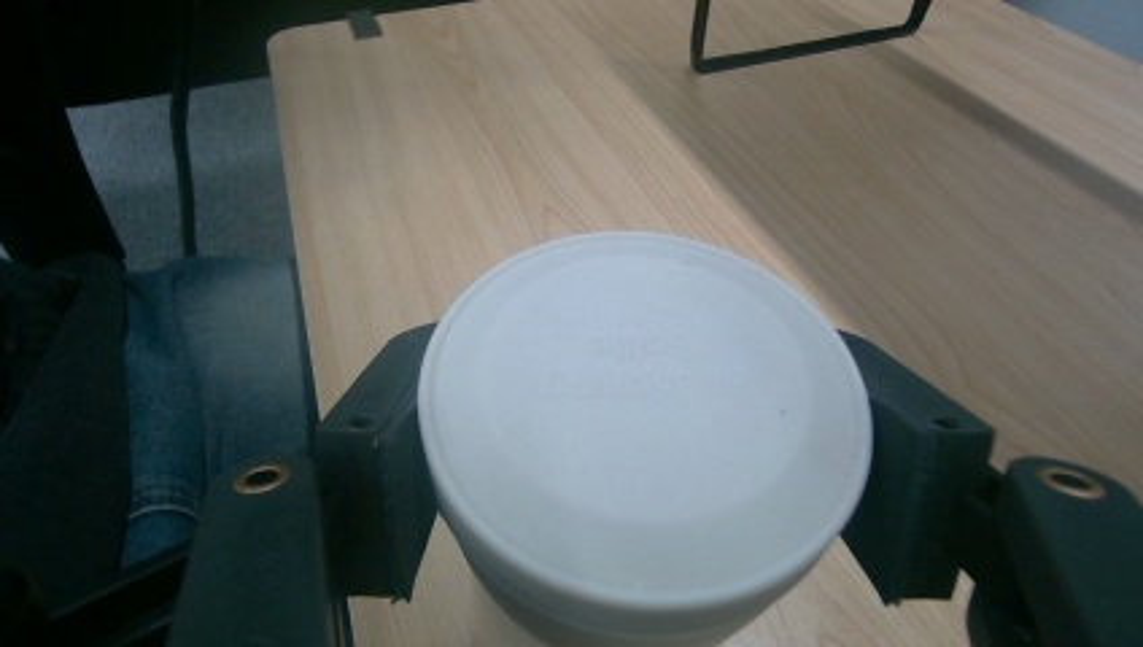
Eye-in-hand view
Give me the width of the lid, please. Report lengths in cm. Leave out the unit. -> 6.3
